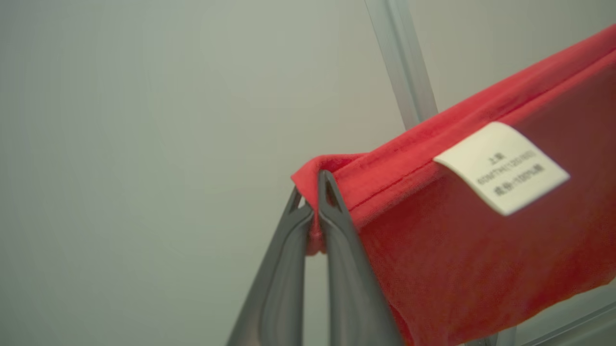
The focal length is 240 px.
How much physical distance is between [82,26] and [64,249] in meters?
0.41

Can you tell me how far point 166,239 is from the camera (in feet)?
1.45

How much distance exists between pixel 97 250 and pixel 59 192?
0.13m

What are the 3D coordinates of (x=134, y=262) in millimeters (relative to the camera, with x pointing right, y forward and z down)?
(-339, 444, 194)

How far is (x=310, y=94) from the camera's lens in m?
0.42

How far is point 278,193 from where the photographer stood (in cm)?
43.7

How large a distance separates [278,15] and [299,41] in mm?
57

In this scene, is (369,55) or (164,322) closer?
(369,55)

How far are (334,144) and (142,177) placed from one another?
1.186 ft

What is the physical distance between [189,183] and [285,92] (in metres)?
0.24

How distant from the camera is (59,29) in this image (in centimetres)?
34.5

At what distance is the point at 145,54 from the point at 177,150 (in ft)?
0.57

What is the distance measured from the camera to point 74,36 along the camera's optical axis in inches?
14.21

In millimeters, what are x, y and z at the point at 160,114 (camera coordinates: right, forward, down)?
(-266, 419, -89)

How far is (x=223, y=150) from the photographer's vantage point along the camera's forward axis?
428 mm

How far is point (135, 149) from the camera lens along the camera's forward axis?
0.42 metres

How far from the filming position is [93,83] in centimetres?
39.2

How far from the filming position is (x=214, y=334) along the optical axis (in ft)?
1.52

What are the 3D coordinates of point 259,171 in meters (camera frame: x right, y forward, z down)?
(-0.088, 0.432, 0.014)

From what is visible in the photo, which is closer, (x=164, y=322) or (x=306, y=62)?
(x=306, y=62)

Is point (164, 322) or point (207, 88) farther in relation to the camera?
point (164, 322)
